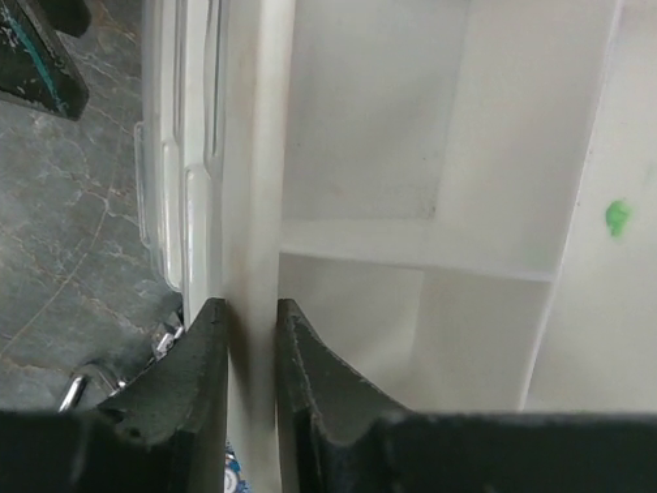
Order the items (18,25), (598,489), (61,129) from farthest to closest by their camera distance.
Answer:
(61,129)
(18,25)
(598,489)

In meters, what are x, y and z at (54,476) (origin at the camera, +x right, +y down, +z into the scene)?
(-0.015, 0.013, 0.030)

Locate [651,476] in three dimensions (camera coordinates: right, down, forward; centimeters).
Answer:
(1.8, 1.3, 3.4)

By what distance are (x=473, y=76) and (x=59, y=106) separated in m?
0.15

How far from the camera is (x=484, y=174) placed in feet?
0.72

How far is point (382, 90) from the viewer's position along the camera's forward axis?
21.8 cm

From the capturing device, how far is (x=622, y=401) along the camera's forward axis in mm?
241

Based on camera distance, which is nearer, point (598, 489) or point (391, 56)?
point (598, 489)

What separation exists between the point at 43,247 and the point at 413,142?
0.22 m

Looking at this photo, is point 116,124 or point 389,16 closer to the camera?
point 389,16

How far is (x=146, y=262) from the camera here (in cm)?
34.1

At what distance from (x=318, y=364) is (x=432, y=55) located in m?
0.16

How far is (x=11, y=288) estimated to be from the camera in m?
0.31

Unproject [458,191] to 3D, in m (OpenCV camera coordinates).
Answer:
(0.050, -0.022, 0.230)

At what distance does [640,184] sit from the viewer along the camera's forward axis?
241 mm

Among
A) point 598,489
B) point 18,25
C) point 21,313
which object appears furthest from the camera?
point 21,313

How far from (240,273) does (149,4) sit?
0.23 metres

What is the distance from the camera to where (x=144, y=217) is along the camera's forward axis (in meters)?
0.33

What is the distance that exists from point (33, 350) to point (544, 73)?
310 mm

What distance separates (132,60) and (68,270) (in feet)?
0.42

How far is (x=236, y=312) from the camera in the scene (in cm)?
13.1

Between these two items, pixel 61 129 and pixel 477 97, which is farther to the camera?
pixel 61 129

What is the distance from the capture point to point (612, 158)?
0.815ft
